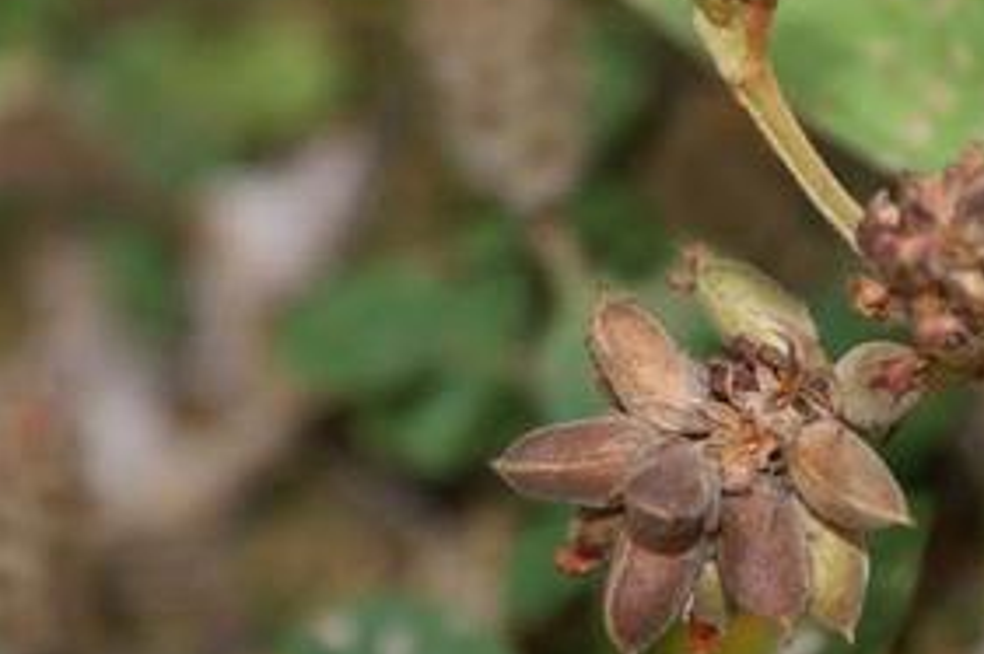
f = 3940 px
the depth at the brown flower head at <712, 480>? 21.0 centimeters
